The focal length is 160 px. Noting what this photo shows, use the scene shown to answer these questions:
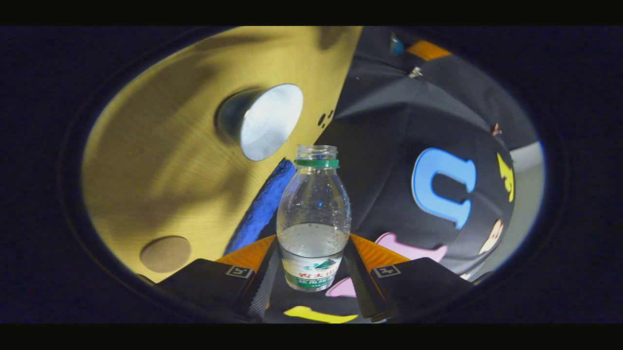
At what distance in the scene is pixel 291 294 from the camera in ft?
1.298

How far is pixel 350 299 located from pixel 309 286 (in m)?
0.368

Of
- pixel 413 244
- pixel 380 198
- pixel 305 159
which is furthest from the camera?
pixel 380 198

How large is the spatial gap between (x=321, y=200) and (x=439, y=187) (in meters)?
0.554

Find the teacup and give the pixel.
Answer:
(265, 121)

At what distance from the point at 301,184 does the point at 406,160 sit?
573 millimetres

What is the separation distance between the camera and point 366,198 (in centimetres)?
49.5

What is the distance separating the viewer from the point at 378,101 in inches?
22.19

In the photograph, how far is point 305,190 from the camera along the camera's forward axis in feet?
0.367

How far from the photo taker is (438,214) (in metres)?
0.388

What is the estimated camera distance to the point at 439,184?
429mm

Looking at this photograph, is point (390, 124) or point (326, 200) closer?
point (326, 200)

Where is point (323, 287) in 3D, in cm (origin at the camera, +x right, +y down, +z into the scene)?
(1.7, 11.3, 13.5)

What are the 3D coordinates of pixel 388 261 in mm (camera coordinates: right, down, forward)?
(55, 56, 90)

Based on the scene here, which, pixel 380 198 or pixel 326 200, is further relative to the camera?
pixel 380 198

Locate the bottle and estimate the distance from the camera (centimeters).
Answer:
[314, 214], 11.0 centimeters

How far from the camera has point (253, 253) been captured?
0.111 metres

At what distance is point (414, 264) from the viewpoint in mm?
73

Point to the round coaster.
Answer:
(165,253)
